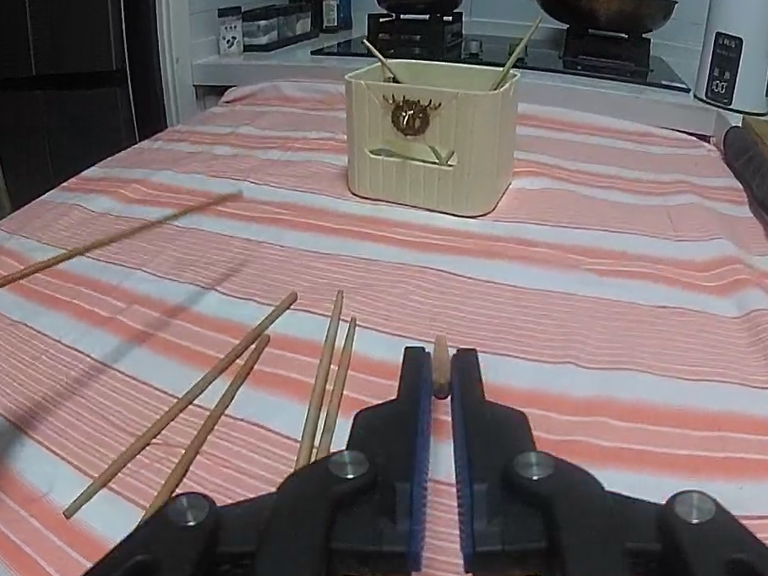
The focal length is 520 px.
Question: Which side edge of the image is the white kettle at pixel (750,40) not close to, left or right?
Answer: Left.

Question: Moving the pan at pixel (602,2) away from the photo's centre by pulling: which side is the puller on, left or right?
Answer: Right.

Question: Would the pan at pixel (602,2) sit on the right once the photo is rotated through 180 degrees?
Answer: No.

